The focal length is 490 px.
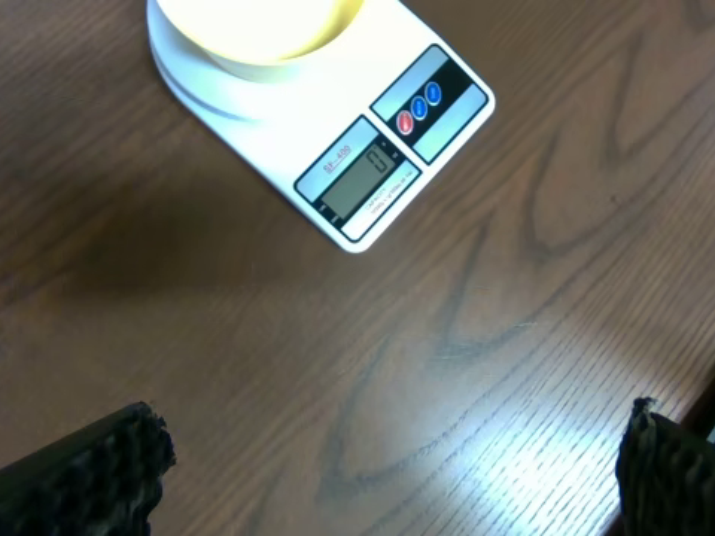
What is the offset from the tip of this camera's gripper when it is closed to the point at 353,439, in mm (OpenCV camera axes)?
(-9, 77, 219)

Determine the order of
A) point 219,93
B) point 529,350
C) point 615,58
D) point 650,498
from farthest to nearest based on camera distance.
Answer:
point 615,58 > point 529,350 > point 219,93 > point 650,498

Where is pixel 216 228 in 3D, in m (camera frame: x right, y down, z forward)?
(-0.092, -0.026, 0.329)

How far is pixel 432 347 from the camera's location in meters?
0.32

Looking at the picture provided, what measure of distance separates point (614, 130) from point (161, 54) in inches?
12.39

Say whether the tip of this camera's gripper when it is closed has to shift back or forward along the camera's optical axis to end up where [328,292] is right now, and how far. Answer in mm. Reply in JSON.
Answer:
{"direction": "forward", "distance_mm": 230}

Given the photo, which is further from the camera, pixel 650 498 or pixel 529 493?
pixel 529 493

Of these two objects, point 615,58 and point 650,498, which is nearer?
point 650,498

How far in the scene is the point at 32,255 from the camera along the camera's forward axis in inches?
12.74

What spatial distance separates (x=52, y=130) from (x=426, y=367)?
0.959 ft

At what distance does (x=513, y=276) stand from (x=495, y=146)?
0.09m

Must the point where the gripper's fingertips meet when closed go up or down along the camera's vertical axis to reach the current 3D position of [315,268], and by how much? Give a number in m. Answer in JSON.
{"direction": "up", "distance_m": 0.033}

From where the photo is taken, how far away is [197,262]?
326 millimetres

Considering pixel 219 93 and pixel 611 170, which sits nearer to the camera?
pixel 219 93

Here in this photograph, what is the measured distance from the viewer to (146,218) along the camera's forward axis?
0.33 metres

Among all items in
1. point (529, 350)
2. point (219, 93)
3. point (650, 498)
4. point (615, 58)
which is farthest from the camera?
point (615, 58)

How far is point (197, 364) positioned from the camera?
1.041ft

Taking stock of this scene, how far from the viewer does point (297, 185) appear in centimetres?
31.2

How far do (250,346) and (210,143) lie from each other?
0.14m

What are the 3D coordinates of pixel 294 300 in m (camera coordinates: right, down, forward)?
(-0.041, 0.021, 0.324)

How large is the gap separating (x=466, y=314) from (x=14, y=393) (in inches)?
11.35

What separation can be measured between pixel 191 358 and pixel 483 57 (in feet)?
0.96

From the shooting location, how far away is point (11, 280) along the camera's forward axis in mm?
321

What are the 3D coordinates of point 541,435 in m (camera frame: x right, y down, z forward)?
(0.125, 0.114, 0.317)

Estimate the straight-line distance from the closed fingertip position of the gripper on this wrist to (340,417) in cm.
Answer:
23.0

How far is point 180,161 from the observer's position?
13.15 inches

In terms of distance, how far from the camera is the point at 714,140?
0.35m
